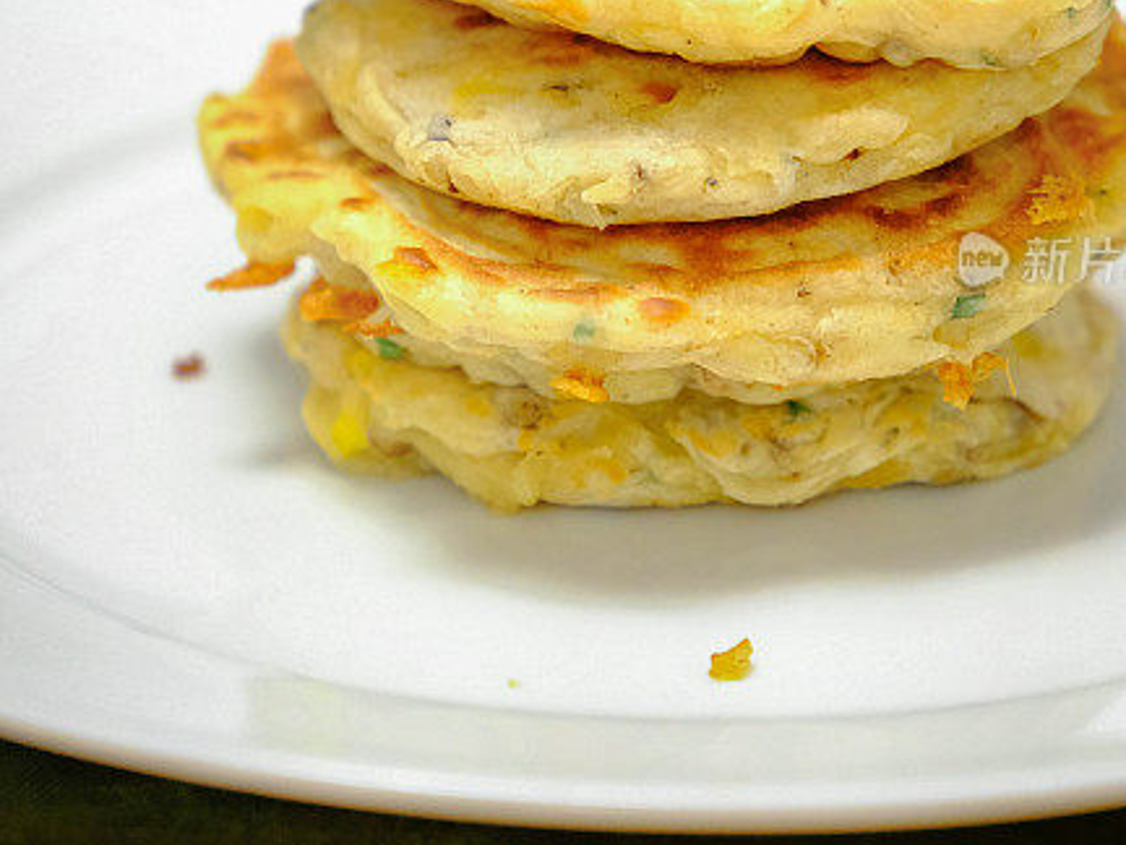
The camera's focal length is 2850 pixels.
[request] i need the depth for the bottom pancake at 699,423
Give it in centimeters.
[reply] roughly 31.8 cm
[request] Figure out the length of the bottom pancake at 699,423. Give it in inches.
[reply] roughly 3.5 in
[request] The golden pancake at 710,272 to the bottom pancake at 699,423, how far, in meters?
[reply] roughly 0.022 m
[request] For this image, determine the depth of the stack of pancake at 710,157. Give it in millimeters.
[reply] roughly 297 mm
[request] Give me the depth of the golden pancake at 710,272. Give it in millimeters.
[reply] roughly 303 mm
